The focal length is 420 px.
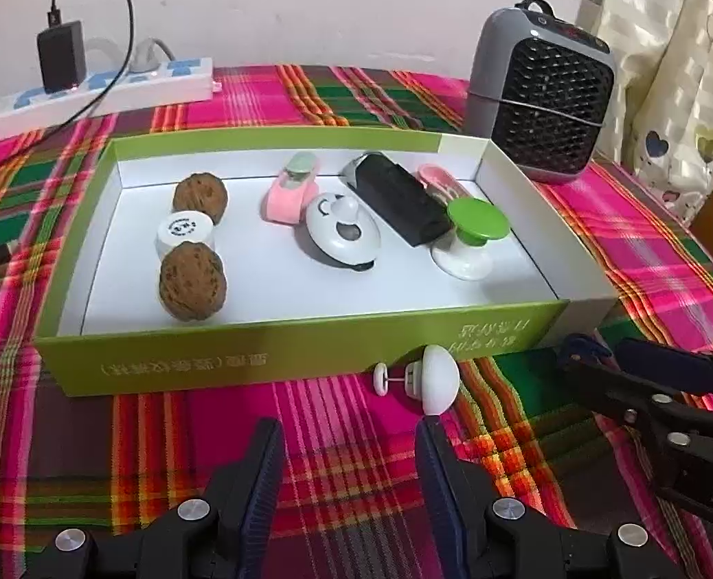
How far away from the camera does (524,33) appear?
0.754ft

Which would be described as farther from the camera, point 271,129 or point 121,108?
point 121,108

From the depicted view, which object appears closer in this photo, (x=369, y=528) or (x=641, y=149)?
(x=369, y=528)

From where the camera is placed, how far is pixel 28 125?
0.283 meters

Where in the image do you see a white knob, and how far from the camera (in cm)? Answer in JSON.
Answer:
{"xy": [435, 380], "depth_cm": 13.9}

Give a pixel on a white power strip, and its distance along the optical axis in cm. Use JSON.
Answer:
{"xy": [172, 87], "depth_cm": 32.4}

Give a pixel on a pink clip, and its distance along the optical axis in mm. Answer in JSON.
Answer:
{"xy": [289, 194], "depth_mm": 206}

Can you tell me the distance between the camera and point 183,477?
121mm

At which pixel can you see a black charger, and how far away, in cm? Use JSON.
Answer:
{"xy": [61, 47], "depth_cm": 26.8}

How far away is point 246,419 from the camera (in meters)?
0.140

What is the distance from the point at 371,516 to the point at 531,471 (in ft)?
0.211

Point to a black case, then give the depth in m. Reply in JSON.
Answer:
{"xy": [402, 194], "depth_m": 0.222}

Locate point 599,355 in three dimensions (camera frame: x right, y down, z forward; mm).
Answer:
(108, 28, 165)

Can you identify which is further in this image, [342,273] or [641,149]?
[641,149]

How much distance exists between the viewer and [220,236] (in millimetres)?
205

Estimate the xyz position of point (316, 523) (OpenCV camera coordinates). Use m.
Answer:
(-0.013, 0.073, 0.118)

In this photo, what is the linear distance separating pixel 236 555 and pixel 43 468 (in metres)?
0.100

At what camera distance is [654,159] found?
1.970 feet

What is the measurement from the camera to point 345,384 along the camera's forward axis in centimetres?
15.7

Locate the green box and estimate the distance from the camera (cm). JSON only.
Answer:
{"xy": [212, 359], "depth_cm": 13.3}

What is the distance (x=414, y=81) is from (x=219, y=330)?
459 millimetres

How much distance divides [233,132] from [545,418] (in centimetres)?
21.4

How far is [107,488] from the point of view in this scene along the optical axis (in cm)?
11.1
